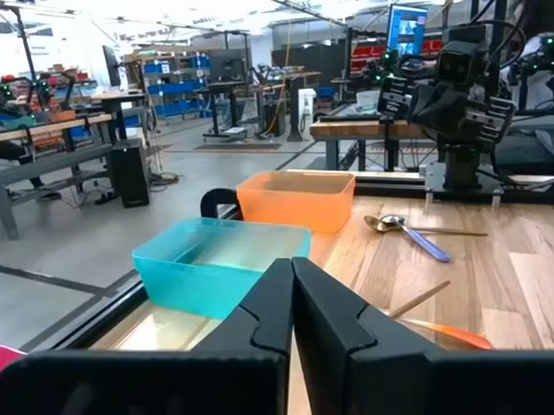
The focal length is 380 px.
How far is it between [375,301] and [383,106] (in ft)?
1.06

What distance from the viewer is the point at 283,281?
0.284 ft

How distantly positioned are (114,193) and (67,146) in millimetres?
679

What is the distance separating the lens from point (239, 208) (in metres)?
0.68

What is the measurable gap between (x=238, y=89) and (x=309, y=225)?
528.9cm

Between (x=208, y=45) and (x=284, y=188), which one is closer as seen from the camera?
(x=284, y=188)

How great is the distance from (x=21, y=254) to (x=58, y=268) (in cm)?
49.8

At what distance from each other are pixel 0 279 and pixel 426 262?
9.054ft

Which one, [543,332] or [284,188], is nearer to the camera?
[543,332]

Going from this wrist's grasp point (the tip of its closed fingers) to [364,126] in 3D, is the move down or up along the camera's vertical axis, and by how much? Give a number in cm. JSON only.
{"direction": "up", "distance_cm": 38.9}

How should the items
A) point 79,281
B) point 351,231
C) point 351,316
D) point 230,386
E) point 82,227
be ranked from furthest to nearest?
point 82,227 → point 79,281 → point 351,231 → point 351,316 → point 230,386

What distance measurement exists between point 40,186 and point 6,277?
1.76m

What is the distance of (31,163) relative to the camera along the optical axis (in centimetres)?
312.0

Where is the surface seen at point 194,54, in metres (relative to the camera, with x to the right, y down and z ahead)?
(-1.177, -2.169, 5.258)

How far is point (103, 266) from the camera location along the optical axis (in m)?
2.42

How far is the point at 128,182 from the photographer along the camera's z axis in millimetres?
3575

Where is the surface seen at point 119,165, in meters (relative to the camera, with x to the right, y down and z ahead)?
(-1.514, -0.404, 3.515)

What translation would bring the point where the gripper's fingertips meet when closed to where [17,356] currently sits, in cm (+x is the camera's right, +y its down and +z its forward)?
(-20.2, 9.4, 16.2)

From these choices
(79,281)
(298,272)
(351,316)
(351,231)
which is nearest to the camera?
(351,316)

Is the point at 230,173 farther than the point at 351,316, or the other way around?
the point at 230,173

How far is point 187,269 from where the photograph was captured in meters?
0.38

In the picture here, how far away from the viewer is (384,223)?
0.60 metres

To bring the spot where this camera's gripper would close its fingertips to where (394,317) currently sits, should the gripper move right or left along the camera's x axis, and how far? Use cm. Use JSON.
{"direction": "right", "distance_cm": 11.5}

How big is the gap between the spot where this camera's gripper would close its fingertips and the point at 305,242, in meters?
0.31

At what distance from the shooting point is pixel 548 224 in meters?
0.57

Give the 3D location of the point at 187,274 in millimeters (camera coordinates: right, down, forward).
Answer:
(-94, 70, 385)

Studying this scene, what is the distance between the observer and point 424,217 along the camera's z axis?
0.63 metres
